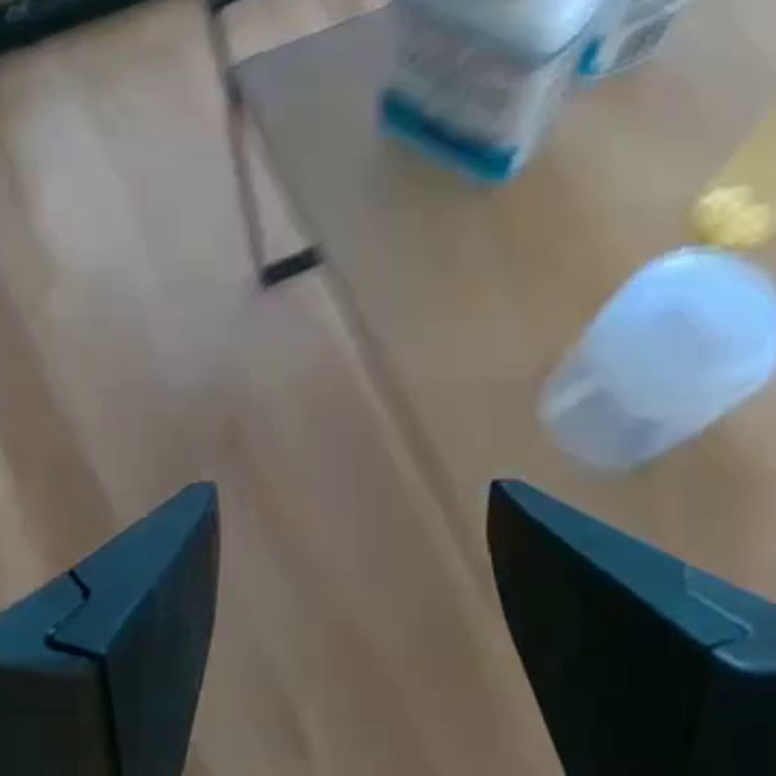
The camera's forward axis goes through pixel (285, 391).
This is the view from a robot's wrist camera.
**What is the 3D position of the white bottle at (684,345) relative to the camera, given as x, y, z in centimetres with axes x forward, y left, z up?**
(13.7, -7.7, 0.8)

